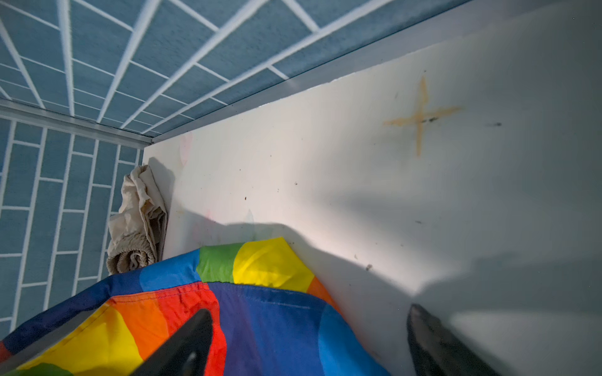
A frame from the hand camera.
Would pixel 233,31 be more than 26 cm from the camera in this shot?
No

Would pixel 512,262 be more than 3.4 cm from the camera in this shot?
Yes

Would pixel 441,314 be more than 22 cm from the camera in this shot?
No

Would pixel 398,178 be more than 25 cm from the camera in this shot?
No

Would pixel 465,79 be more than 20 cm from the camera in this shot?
No

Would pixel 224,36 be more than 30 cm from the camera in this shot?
No

